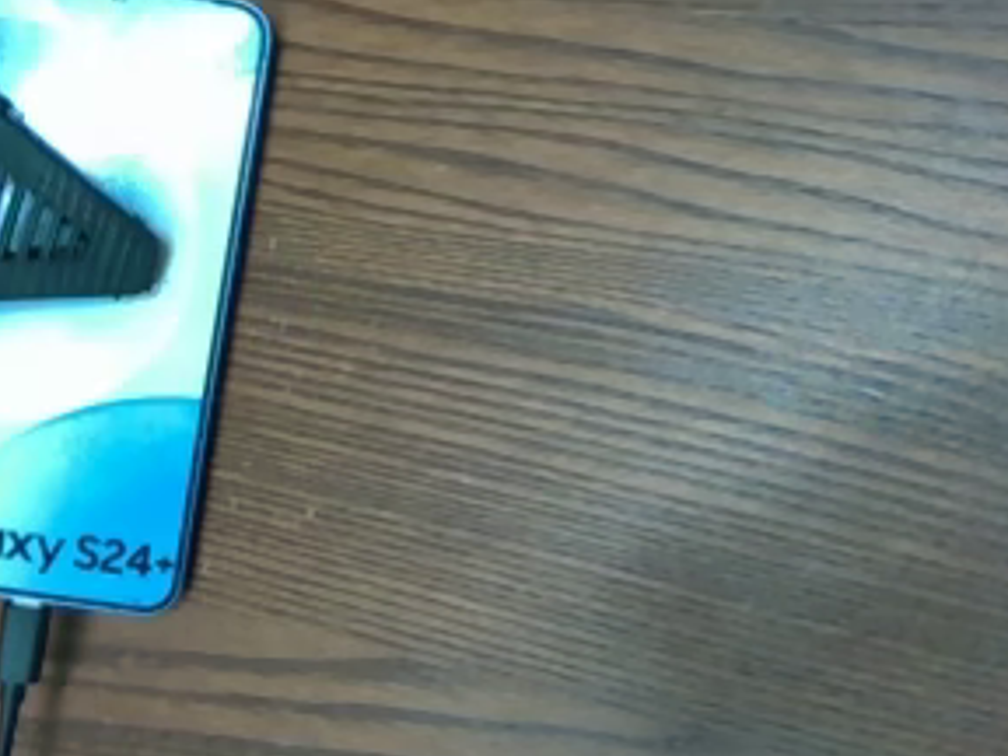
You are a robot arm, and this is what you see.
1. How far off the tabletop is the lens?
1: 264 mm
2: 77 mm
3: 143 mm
1
